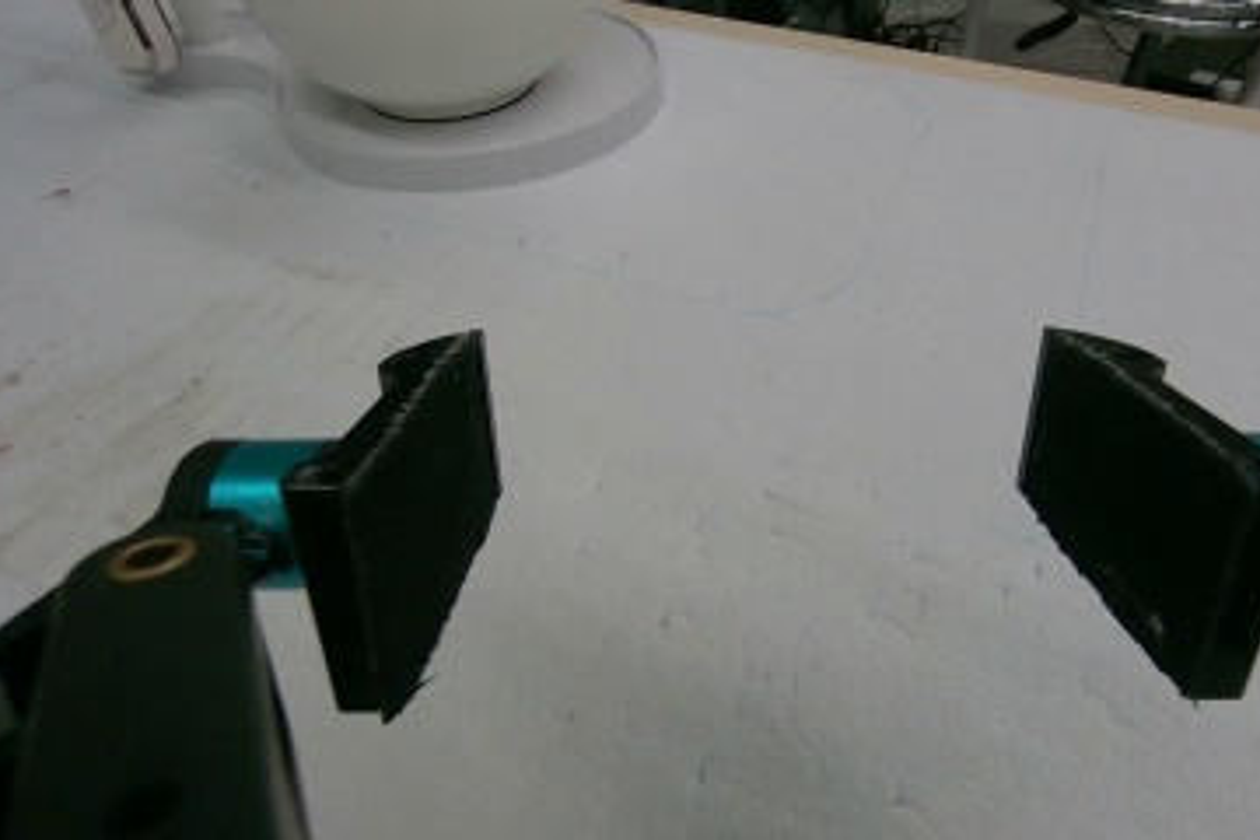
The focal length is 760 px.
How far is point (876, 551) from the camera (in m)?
0.179
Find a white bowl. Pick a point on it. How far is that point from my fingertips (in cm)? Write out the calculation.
Where the fingertips would meet: pixel (759, 463), depth ≈ 11.2 cm
White bowl: pixel (435, 61), depth ≈ 26.7 cm
Forward = object depth − fingertip depth = 26.7 − 11.2 = 15.5 cm
Right of the fingertips ≈ -10.2 cm
Down from the fingertips ≈ -13.3 cm
Straight-line distance = √(forward² + right² + down²) = √(15.5² + (-10.2)² + (-13.3)²) = 22.8 cm
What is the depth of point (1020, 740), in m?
0.149
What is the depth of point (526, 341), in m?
0.231
